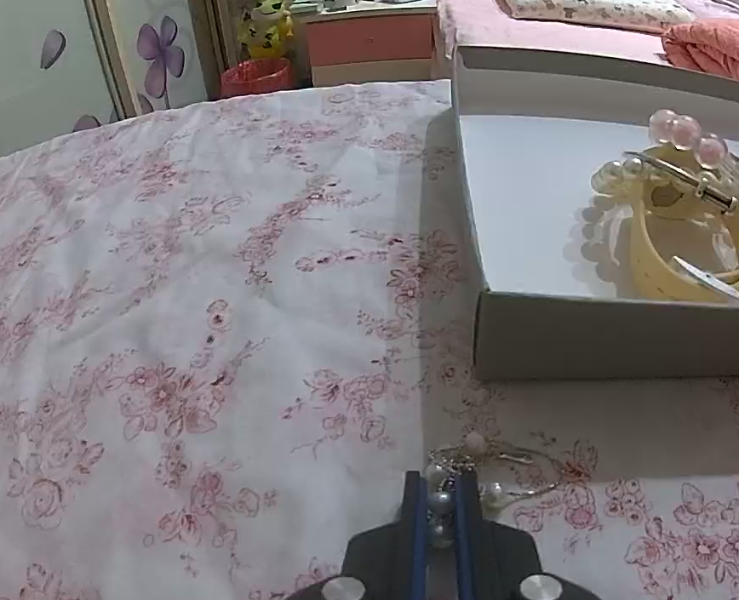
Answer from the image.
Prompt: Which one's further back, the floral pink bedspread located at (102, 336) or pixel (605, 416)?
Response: The floral pink bedspread located at (102, 336)

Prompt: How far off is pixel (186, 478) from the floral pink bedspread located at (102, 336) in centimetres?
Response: 7.6 cm

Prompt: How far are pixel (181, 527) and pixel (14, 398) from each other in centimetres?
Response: 9.7 cm

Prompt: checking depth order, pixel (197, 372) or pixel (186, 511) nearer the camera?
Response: Pixel (186, 511)

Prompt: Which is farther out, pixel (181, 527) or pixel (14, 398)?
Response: Pixel (14, 398)

